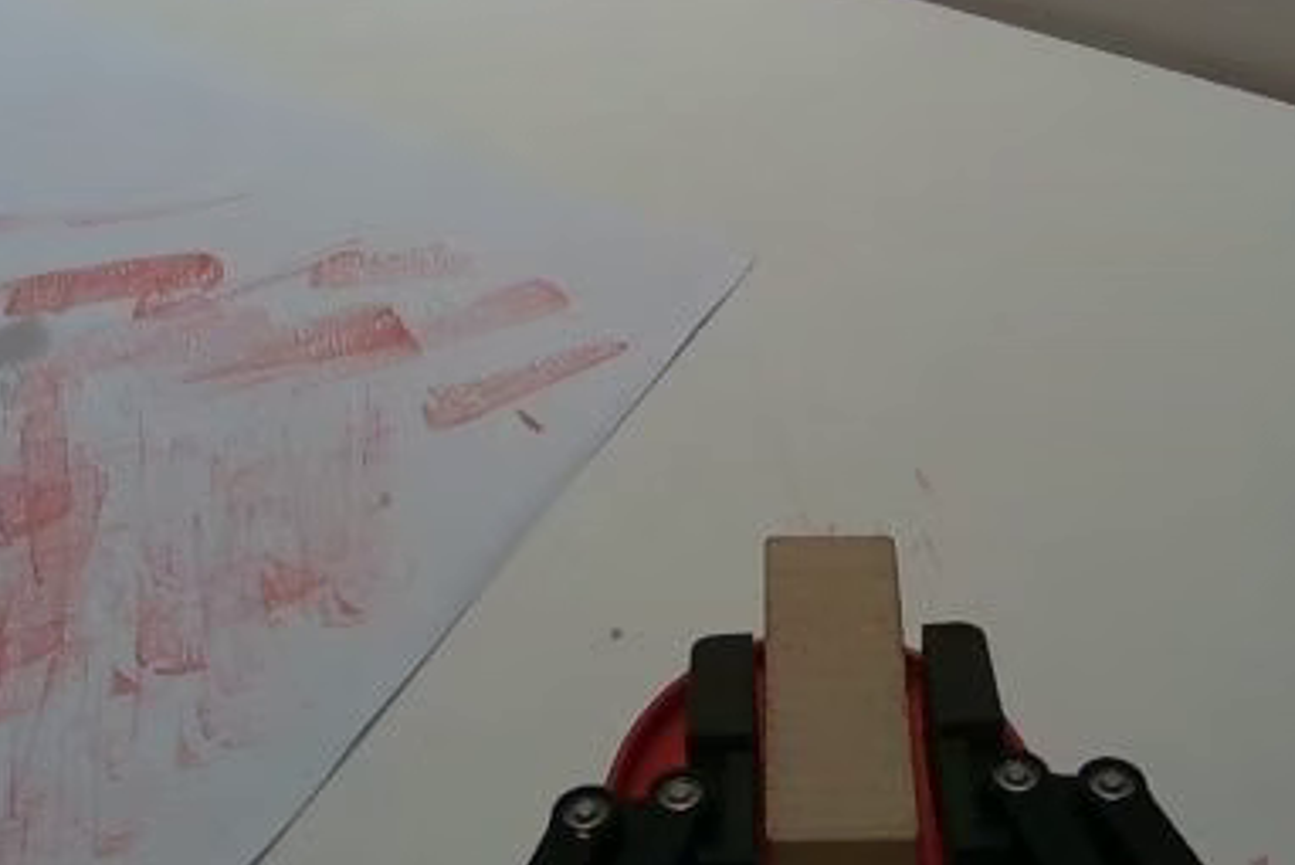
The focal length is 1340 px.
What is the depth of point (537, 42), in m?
0.339
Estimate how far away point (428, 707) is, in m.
0.200
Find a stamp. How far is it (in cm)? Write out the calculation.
Pixel: (835, 727)
Opposite edges: (764, 741), (910, 741)
Apparent span = 910 - 764 = 146 px
True span ~ 1.6 cm
Distance from the camera = focal length * true span / apparent span = 1340 * 1.6 / 146 = 14.7 cm
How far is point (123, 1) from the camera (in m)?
0.343
